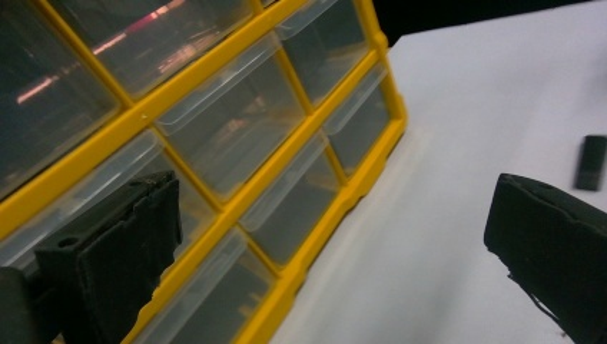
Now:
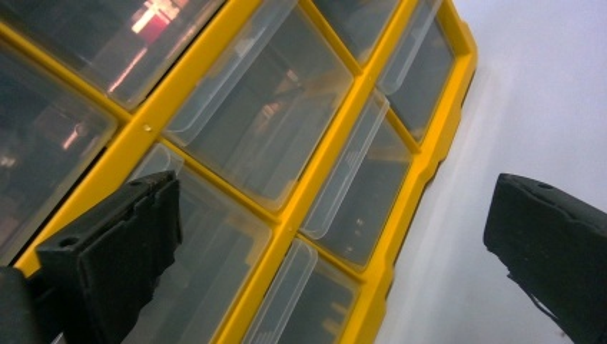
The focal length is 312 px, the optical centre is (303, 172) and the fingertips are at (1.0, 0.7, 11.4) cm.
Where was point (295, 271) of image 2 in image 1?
[226, 252]
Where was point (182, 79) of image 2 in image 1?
[177, 87]
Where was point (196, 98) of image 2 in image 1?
[184, 103]
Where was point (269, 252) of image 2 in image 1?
[209, 233]
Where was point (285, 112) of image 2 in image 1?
[248, 129]
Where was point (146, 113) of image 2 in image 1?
[145, 105]
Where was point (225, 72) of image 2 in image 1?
[210, 90]
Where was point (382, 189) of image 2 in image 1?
[311, 208]
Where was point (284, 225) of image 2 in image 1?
[226, 214]
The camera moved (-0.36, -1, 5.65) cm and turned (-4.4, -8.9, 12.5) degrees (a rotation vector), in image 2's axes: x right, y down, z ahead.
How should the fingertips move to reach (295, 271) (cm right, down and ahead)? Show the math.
Same point in image 1: (226, 252)
Lens distortion: small
With the camera's turn undone = (226, 252) rotated by (4.4, 8.9, -12.5) degrees = (292, 235)
Disparity in y = 235 − 271 = -36 px
Pixels from centre = 235 − 172 = 63 px
Depth = (focal length × move down − pixels from centre × move ahead) / disparity = (312 × (-1) − 63 × 5.65) / (-36) = (-312 − 355.95) / (-36) = -667.95 / (-36) = 18.6 cm
Right of the camera = (x − centre x) × depth / focal length = (295 − 303) × 18.6 / 312 = -0.5 cm
Down from the camera = (y − centre y) × depth / focal length = (271 − 172) × 18.6 / 312 = 5.9 cm
Offset = (right, down, depth) − fingertips = (-0.5, 5.9, 18.6) − (1.0, 0.7, 11.4) = (-1.5, 5.2, 7.2) cm
Between the fingers? no
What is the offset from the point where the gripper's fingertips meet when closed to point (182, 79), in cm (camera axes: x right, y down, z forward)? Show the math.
Same point in image 1: (177, 87)
Lens distortion: small
With the camera's turn undone = (177, 87) rotated by (4.4, 8.9, -12.5) degrees = (211, 90)
Disparity in x = 211 − 182 = 29 px
Pixels from centre = 211 − 303 = -92 px
Depth = (focal length × move right − pixels from centre × move ahead) / disparity = (312 × (-0.36) − (-92) × 5.65) / 29 = (-112.32 − (-519.8)) / 29 = 407.48 / 29 = 14.1 cm
Right of the camera = (x − centre x) × depth / focal length = (182 − 303) × 14.1 / 312 = -5.5 cm
Down from the camera = (y − centre y) × depth / focal length = (79 − 172) × 14.1 / 312 = -4.2 cm
Offset = (right, down, depth) − fingertips = (-5.5, -4.2, 14.1) − (1.0, 0.7, 11.4) = (-6.5, -4.9, 2.7) cm
Between the fingers? no
